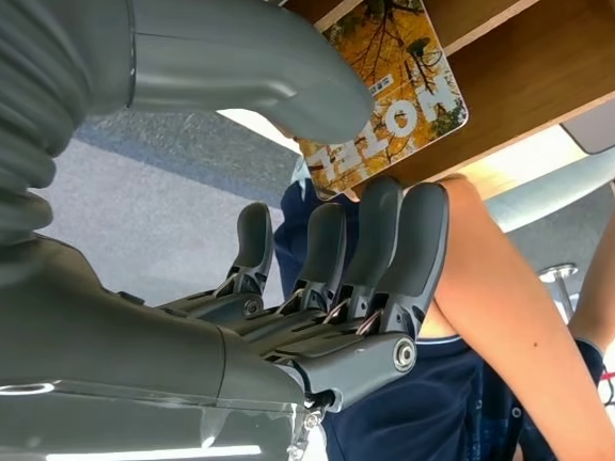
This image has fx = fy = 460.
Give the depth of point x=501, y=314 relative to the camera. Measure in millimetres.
Point x=501, y=314 sits about 399 millimetres away.
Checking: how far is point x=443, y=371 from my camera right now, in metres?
About 0.434 metres from the camera.
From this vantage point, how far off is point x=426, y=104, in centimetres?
Roughly 12.7 centimetres.
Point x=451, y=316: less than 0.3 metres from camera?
No.
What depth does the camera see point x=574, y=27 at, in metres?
Close to 0.128 metres.
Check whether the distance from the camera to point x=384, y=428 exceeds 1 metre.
No.
